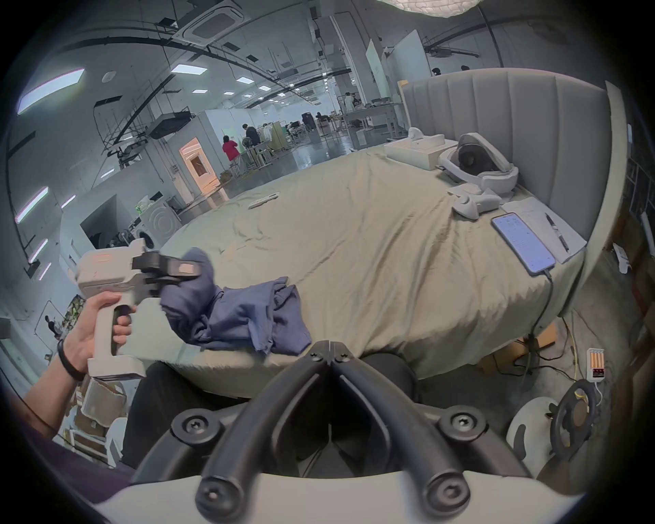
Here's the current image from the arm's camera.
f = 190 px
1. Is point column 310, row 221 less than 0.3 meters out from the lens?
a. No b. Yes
a
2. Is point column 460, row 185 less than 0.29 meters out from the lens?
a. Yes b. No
b
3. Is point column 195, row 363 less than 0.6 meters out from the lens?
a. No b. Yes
b
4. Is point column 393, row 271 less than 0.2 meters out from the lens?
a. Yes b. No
b
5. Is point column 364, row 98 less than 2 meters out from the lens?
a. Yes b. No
b
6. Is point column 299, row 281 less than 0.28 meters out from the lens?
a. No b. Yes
a
